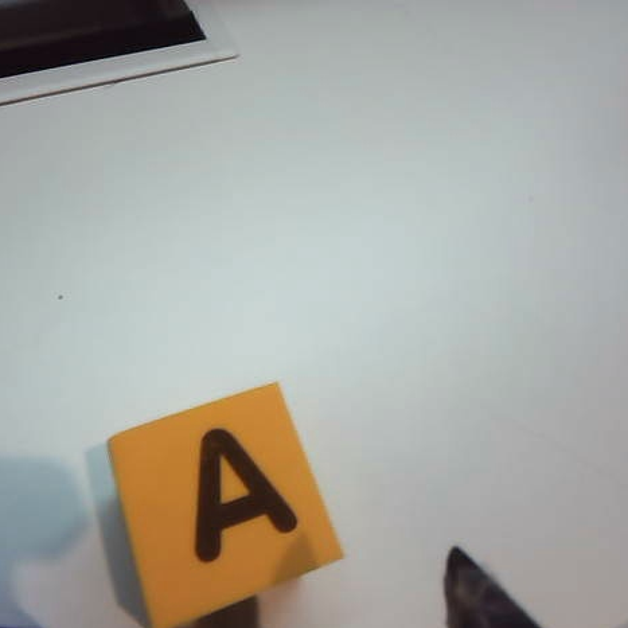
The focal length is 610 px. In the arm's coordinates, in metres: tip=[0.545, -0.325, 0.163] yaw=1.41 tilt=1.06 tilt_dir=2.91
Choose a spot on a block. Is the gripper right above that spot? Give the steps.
Block: pixel (223, 504)
Going straight down, the gripper lands at: (193, 612)
Error right in the picture ≈ 0.006 m
Error up in the picture ≈ 0.025 m
Picture right, in the arm's axes = (cos(yaw), sin(yaw)) = (cos(1.41), sin(1.41)) = (0.160, 0.987)
Picture up, in the arm's axes = (-sin(yaw), cos(yaw)) = (-0.987, 0.160)
Move = error right · picture right + error up · picture up = 0.006 · (0.160, 0.987) + 0.025 · (-0.987, 0.160) = (-0.024, 0.010) m
Goal = tip + move = (0.545, -0.325) + (-0.024, 0.010) = (0.521, -0.315) m
Distance to move = √((-0.024)² + 0.010²) = 0.026 m
Lined up (within 0.02 m)? 0.026 ≥ 0.02, so no
